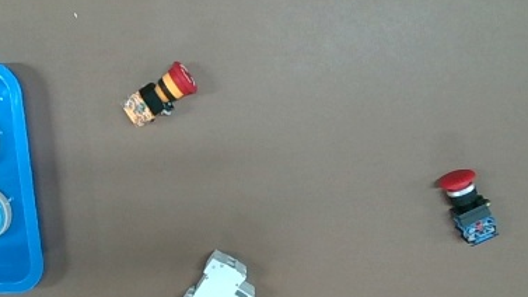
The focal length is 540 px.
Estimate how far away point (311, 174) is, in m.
0.610
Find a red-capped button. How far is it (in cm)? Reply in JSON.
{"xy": [457, 178], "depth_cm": 58.0}
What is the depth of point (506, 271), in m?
0.620
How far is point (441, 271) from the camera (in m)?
0.625
